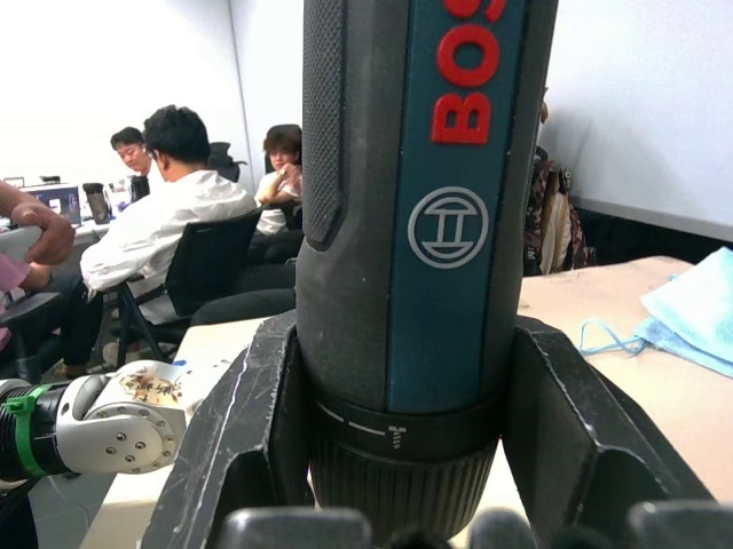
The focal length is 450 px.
In the depth comparison of the point at 614,315 and the point at 436,31, the closer one is the point at 436,31.
The point at 389,359 sits 6.7 centimetres from the camera.
For the point at 525,34 versus the point at 305,400, the deeper object is the point at 305,400.
The depth of the point at 419,224 is 6.1 centimetres.
Measured from the camera, the point at 328,227 is 6.5 centimetres away.
